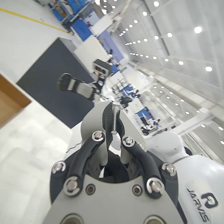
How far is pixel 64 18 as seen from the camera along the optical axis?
518.9 cm

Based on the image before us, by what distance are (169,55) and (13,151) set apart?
729.0 centimetres

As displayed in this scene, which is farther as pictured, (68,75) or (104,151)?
(68,75)

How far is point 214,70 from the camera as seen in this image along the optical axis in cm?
413.4

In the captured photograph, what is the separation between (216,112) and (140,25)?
6048 mm

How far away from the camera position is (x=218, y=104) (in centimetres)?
478.1

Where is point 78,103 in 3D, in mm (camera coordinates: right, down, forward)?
(-370, -97, 1214)

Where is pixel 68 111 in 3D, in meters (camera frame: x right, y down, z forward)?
(-0.505, -0.004, 1.269)

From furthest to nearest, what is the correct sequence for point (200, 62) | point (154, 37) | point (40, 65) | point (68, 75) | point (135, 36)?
point (135, 36) > point (154, 37) > point (200, 62) > point (40, 65) > point (68, 75)

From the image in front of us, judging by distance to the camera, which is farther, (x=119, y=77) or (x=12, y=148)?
(x=119, y=77)

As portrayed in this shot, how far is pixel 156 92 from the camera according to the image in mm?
7408

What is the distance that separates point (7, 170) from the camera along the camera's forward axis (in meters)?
0.349

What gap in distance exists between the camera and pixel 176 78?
20.741 feet

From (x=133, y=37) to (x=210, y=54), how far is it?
4632 mm

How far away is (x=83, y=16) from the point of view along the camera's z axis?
5434mm

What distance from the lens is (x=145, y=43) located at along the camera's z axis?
22.264ft

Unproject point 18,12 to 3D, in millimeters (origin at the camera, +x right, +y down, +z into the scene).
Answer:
(-2394, -2553, 2551)

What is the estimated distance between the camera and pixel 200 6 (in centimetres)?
304.0

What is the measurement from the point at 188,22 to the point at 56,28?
513.6cm

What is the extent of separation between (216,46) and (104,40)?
5.233m

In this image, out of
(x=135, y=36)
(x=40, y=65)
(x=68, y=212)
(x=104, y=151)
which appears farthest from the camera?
(x=135, y=36)

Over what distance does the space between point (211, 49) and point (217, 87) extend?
1638mm

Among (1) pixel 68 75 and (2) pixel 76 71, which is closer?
(1) pixel 68 75
